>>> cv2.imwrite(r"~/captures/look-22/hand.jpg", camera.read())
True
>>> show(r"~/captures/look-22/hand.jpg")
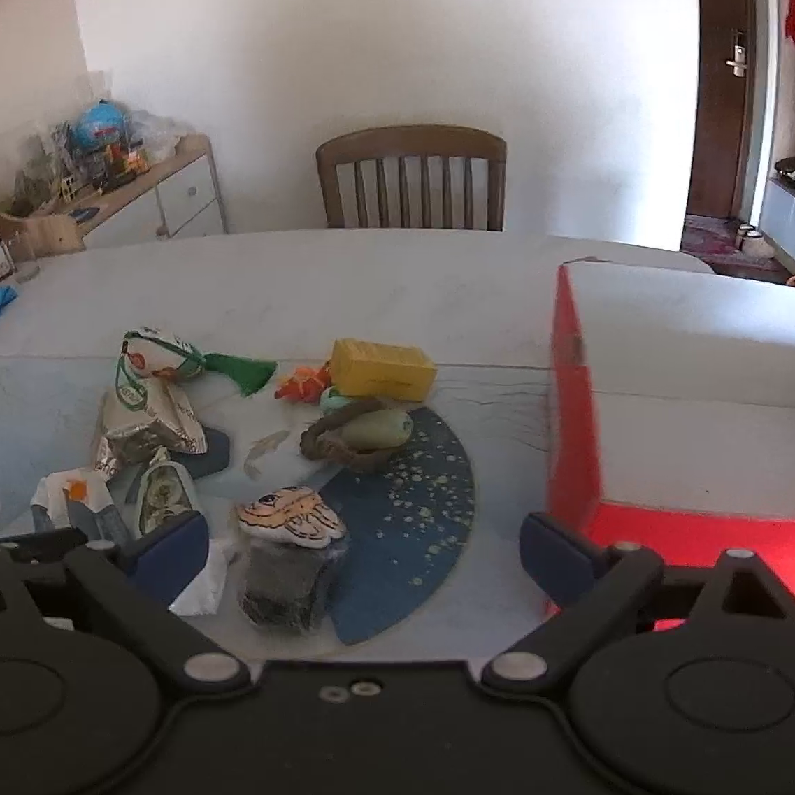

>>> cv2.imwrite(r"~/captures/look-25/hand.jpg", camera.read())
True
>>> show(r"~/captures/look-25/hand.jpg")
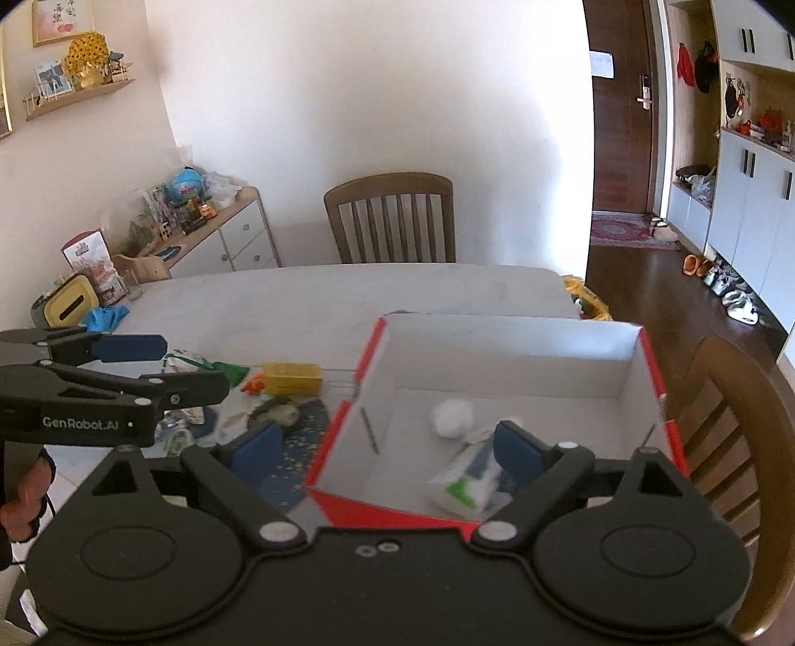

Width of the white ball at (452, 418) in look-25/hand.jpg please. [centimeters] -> About 4.4 cm
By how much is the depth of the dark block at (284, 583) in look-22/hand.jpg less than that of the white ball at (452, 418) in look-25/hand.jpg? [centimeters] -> 12.0 cm
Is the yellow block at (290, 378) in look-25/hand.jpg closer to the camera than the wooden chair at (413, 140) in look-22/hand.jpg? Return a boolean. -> True
